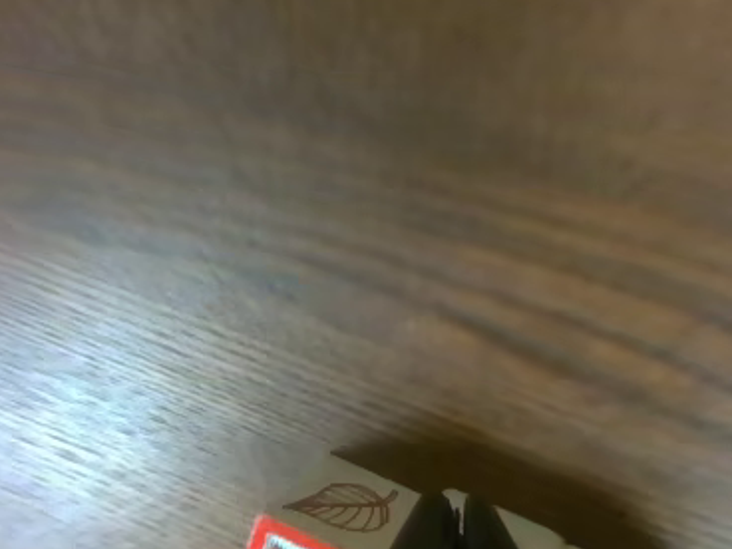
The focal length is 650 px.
Query: Estimate the distance between the camera and the point at column 683, row 323. Measure in centimeters.
Result: Approx. 12.4 centimetres.
Query: closer one? the point at column 275, row 128 / the point at column 595, row 418
Result: The point at column 595, row 418.
Query: Can you tell if the point at column 675, row 265 is more than 6.9 centimetres away from the camera? True or false?
Result: True.
Query: Tell me how far into the scene the point at column 374, row 28 sits, measured from the camera. Measure in centimeters.
Result: Approx. 14.2 centimetres.
Query: Depth of the point at column 311, row 98 from the viewer, in centimeters?
Result: Approx. 14.9 centimetres.
Query: Can you tell how far the point at column 382, row 434 is from the camera, in centimeters?
Result: Approx. 15.3 centimetres.
Query: I want to know how far the point at column 382, row 434 is from the point at column 595, row 418. Measure in centimeters.
Result: Approx. 5.0 centimetres.
